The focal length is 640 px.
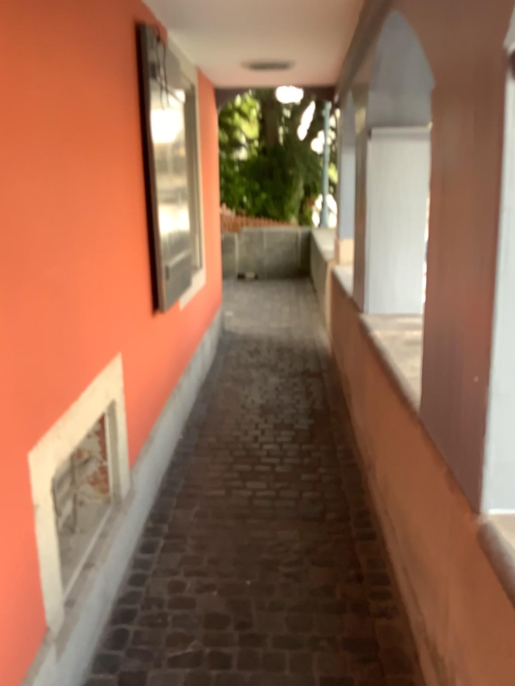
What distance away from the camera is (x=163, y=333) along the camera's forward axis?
3.32 m

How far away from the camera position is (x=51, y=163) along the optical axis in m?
1.73

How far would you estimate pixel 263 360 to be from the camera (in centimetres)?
499

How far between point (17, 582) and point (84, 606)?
55 cm

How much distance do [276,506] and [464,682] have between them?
1.48m

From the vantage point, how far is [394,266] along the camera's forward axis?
3335mm

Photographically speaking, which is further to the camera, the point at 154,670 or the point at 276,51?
the point at 276,51

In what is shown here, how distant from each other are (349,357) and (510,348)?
7.98ft

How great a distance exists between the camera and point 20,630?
4.87 ft

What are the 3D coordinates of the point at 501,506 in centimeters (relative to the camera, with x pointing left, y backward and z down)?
(-52, -137, 35)

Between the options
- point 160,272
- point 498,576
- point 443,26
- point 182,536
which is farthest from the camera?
point 160,272

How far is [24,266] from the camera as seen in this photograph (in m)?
1.53

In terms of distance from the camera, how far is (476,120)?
4.36ft

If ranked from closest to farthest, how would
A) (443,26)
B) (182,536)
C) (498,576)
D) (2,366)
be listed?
(498,576)
(2,366)
(443,26)
(182,536)

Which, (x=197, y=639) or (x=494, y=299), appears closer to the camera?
(x=494, y=299)

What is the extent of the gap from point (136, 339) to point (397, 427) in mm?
1167

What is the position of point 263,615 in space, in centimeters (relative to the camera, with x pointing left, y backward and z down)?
(-2, -214, 91)

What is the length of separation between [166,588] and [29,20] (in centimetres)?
183

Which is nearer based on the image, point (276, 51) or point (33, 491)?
point (33, 491)

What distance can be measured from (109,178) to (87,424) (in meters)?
0.90

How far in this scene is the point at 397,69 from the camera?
9.63ft

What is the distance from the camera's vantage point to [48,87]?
1.71m

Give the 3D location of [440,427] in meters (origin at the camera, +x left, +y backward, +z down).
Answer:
(-0.48, -1.69, 0.22)
